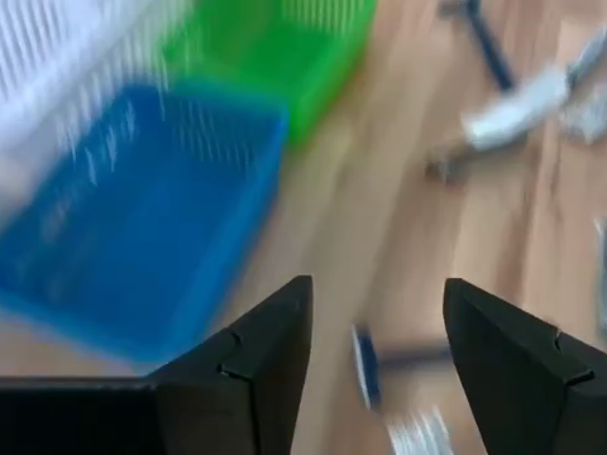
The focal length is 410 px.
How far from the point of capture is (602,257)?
23.3cm

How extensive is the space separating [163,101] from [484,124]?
22.1cm

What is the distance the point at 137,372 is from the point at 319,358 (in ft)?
0.325

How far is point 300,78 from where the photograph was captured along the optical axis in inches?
12.89

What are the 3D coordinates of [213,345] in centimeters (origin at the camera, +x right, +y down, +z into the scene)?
(-1.5, 2.0, 7.0)

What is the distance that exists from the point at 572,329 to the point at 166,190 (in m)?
0.266

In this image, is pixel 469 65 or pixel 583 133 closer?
pixel 583 133

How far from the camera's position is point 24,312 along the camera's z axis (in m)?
0.197

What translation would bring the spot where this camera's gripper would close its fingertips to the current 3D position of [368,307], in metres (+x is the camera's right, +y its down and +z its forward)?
(0.017, 0.026, 0.128)

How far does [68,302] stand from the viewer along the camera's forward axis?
252mm

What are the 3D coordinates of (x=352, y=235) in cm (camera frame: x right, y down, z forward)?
(3.1, 0.5, 25.9)

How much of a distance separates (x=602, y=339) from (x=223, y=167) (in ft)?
0.842

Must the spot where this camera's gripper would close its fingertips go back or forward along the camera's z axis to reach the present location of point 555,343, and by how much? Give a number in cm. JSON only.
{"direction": "back", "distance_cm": 4.2}

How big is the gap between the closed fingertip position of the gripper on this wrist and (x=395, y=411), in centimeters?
12.8

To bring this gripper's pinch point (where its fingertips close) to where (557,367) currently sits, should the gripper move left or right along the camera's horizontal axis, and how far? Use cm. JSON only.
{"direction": "right", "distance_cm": 1.8}

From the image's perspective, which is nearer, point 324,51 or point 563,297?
point 563,297

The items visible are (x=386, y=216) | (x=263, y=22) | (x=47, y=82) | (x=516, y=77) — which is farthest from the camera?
(x=263, y=22)

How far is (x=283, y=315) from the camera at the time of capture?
0.082 m

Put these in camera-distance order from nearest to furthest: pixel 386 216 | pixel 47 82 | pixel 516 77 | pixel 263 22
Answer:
1. pixel 47 82
2. pixel 386 216
3. pixel 516 77
4. pixel 263 22

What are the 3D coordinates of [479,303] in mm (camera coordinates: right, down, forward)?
(37, 16, 84)

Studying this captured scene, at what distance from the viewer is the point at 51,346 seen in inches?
9.67

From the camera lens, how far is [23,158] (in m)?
0.224

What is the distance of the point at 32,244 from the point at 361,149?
20.5 cm

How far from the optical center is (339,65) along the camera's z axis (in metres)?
0.291

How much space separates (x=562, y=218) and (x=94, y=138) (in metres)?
0.291

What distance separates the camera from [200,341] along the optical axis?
230mm

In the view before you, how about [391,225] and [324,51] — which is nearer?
[391,225]
